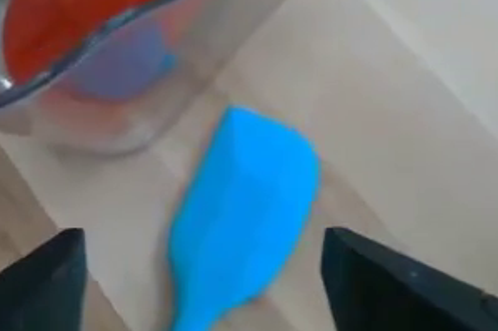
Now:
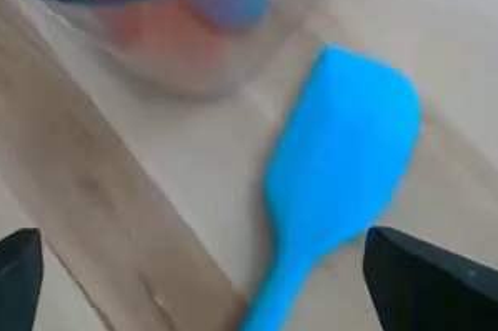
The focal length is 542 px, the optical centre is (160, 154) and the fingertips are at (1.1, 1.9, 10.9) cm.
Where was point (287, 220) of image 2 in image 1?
[189, 277]
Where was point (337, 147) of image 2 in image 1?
[238, 206]
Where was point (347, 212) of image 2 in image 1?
[246, 269]
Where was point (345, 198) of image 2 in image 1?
[245, 256]
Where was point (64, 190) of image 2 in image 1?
out of view
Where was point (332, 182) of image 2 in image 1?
[232, 240]
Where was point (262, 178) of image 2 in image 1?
[168, 235]
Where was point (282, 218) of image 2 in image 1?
[185, 276]
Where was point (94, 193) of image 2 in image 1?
[4, 246]
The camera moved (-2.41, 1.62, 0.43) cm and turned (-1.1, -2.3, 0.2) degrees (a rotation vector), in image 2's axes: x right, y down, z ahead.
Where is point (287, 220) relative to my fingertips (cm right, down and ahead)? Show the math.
In image 1: (189, 277)
Lens distortion: small
Without the rotation = (189, 277) rotated by (1.1, 2.3, -0.2) degrees = (211, 266)
Parallax in x = 211 - 287 = -76 px
Pixels from centre = 211 - 160 = 51 px
Depth = (focal length · move right - pixels from centre · move ahead) / parallax = (542 · (-2.41) - 51 · 0.43) / (-76) = (-1306.22 - 21.93) / (-76) = -1328.15 / (-76) = 17.5 cm
Right of the camera = (x - centre x) · depth / focal length = (287 - 160) · 17.5 / 542 = 4.1 cm
Down from the camera = (y - centre y) · depth / focal length = (220 - 154) · 17.5 / 542 = 2.1 cm
Offset = (right, down, depth) - fingertips = (4.1, 2.1, 17.5) - (1.1, 1.9, 10.9) = (3.0, 0.2, 6.6) cm
If I closed now, would that point be between the fingertips? no
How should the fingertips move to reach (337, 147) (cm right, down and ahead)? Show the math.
In image 1: (238, 206)
Lens distortion: small
Without the rotation = (238, 206) rotated by (1.1, 2.3, -0.2) degrees = (260, 196)
Parallax in x = 260 - 337 = -77 px
Pixels from centre = 260 - 160 = 100 px
Depth = (focal length · move right - pixels from centre · move ahead) / parallax = (542 · (-2.41) - 100 · 0.43) / (-77) = (-1306.22 - 43) / (-77) = -1349.22 / (-77) = 17.5 cm
Right of the camera = (x - centre x) · depth / focal length = (337 - 160) · 17.5 / 542 = 5.7 cm
Down from the camera = (y - centre y) · depth / focal length = (147 - 154) · 17.5 / 542 = -0.2 cm
Offset = (right, down, depth) - fingertips = (5.7, -0.2, 17.5) - (1.1, 1.9, 10.9) = (4.6, -2.1, 6.6) cm
If I closed now, would that point be between the fingertips? no
